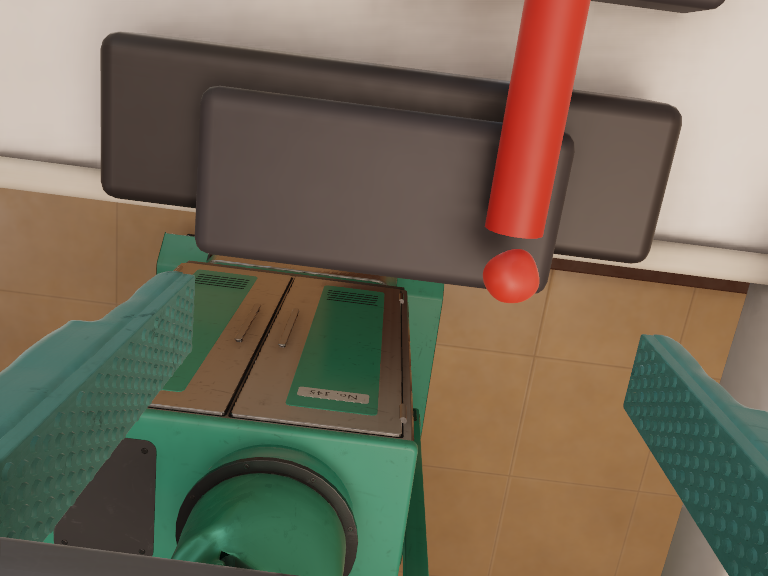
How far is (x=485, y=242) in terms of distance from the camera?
15.08 inches

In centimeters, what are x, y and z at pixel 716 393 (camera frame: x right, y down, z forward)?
(7.8, 2.5, 16.6)

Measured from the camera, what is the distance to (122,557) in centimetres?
7.5

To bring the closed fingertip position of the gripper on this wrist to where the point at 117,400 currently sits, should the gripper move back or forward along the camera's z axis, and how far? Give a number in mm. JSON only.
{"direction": "back", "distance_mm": 56}

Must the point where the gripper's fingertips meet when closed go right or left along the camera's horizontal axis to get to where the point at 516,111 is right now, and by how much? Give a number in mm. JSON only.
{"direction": "right", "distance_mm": 54}

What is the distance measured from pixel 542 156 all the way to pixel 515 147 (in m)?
0.013

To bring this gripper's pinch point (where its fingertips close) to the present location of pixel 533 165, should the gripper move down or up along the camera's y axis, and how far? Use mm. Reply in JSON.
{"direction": "up", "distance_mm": 74}

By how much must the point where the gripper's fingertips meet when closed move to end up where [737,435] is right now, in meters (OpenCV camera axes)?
(0.065, 0.015, -0.060)

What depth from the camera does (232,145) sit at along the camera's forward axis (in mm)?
370

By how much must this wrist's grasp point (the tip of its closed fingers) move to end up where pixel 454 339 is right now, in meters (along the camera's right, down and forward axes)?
(0.142, 0.094, 1.304)

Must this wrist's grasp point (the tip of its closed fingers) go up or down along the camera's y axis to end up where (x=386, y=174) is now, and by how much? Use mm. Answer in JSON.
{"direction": "up", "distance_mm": 76}

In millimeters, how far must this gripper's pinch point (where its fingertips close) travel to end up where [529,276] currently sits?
150

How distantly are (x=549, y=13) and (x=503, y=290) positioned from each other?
12.7 centimetres

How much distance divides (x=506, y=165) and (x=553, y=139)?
0.081 feet

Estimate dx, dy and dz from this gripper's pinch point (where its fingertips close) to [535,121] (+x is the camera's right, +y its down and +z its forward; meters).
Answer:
(0.062, -0.093, 0.121)

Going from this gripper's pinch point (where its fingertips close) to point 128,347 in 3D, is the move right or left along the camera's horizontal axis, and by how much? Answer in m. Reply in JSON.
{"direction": "left", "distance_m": 0.065}

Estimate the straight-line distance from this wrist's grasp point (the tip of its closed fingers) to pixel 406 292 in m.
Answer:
1.002

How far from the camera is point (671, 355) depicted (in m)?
0.189

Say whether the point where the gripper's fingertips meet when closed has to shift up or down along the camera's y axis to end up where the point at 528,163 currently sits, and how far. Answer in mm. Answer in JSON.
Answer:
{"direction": "up", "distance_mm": 75}

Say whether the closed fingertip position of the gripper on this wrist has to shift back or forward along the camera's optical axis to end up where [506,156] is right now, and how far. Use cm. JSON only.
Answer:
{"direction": "forward", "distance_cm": 13.3}
